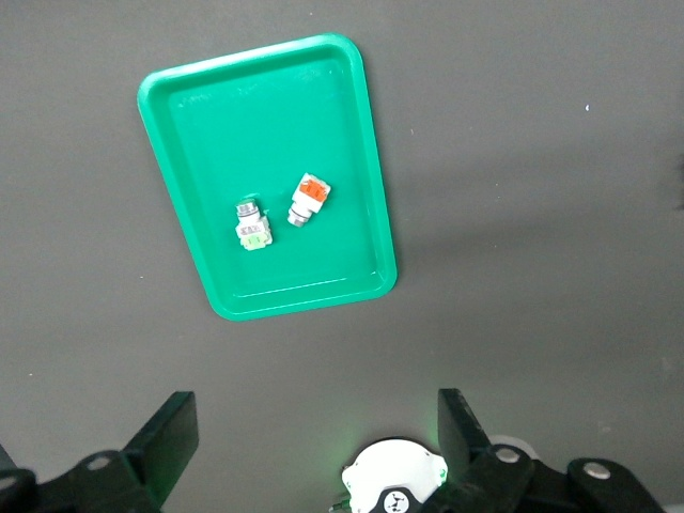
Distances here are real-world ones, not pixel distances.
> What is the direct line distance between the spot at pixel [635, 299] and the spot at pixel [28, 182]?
Looks like 86.0 cm.
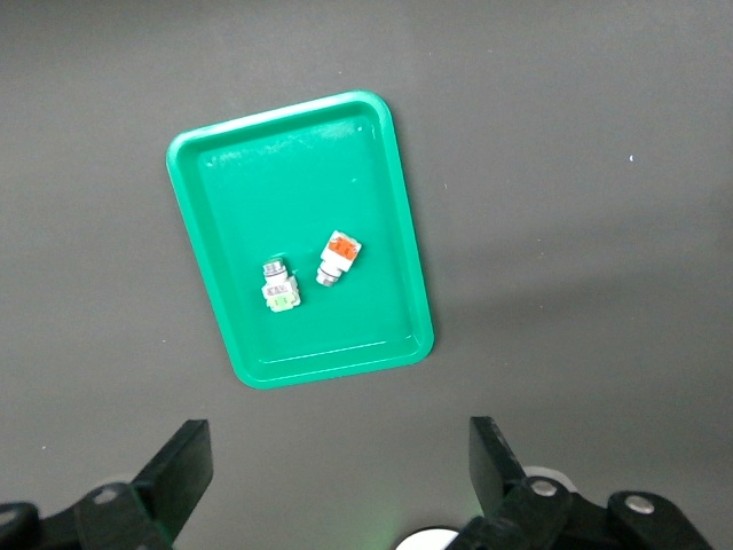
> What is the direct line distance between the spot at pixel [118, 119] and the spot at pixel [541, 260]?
Looks like 53.8 cm.
